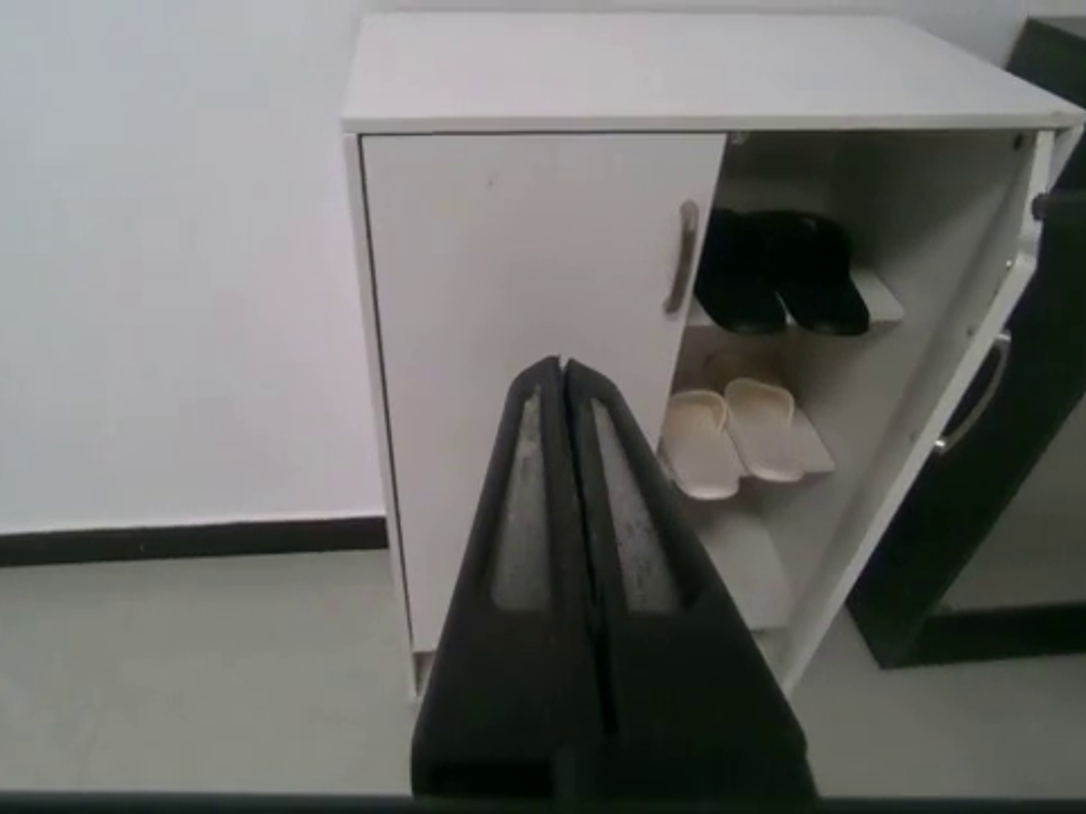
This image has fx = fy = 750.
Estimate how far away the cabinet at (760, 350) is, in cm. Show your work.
Physical size ≈ 51.4 cm
Edge pixels: (370, 344), (983, 355)
Size in pixels = √((983 − 370)² + (355 − 344)²) = 613 px
Distance = focal length × physical size ÷ size in pixels = 750 × 51.4 ÷ 613 = 62.9 cm
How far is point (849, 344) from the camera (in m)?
0.857
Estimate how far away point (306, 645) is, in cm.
110.4
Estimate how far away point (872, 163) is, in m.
0.802
